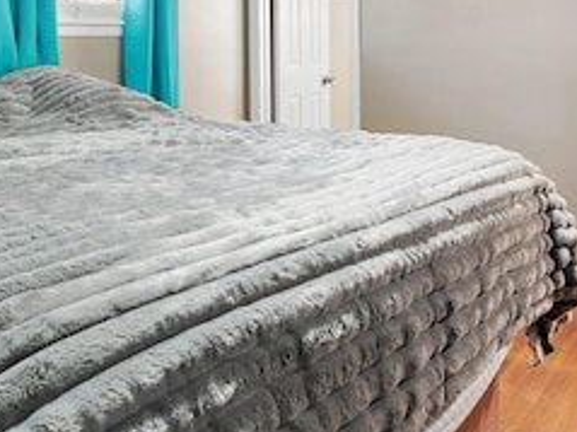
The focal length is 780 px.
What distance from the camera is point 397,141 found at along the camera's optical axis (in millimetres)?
2073

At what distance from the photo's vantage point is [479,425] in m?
2.23

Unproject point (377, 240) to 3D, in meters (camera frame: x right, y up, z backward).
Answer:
(0.13, -0.03, -1.18)

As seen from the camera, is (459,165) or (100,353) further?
(459,165)

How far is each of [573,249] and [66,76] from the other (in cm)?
179

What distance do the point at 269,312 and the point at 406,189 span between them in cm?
61

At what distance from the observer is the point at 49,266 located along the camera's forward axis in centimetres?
90

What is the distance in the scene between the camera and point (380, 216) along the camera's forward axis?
1265 millimetres

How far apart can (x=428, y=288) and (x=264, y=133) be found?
1.16 m

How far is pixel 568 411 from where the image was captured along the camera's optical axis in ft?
8.41

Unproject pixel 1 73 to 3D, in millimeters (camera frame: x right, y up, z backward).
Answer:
(-1176, 584, -3098)

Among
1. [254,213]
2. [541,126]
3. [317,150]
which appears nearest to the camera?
[254,213]

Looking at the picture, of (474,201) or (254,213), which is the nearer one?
(254,213)

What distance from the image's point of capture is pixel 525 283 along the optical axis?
70.4 inches

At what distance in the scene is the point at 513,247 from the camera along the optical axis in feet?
5.64

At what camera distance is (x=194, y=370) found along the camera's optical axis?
78cm

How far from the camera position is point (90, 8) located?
363 centimetres

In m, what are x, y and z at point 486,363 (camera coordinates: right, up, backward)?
(0.40, -0.29, -1.67)

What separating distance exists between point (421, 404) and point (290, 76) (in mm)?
3654

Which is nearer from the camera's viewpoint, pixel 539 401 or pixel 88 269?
pixel 88 269

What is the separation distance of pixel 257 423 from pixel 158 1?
3205 mm

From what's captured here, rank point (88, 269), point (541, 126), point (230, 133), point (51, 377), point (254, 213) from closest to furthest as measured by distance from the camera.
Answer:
point (51, 377)
point (88, 269)
point (254, 213)
point (230, 133)
point (541, 126)

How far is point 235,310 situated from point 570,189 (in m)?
3.15
